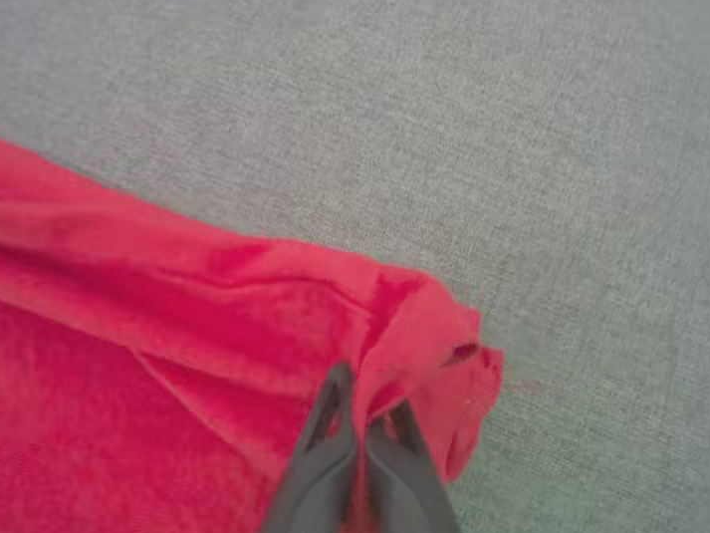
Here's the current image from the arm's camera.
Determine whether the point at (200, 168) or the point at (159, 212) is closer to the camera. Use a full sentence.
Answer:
Between the point at (200, 168) and the point at (159, 212), the one closer to the camera is the point at (159, 212).
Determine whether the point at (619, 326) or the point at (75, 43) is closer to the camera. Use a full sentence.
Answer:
Between the point at (619, 326) and the point at (75, 43), the one closer to the camera is the point at (619, 326).
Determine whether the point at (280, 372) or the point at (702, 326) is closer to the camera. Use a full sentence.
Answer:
Between the point at (280, 372) and the point at (702, 326), the one closer to the camera is the point at (280, 372).
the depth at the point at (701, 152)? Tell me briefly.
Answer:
The point at (701, 152) is at a depth of 18 centimeters.
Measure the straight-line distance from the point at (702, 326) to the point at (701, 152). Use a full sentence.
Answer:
The actual distance between the point at (702, 326) and the point at (701, 152) is close to 7 centimeters.
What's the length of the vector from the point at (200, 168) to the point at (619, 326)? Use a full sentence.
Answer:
The straight-line distance between the point at (200, 168) and the point at (619, 326) is 15 centimeters.
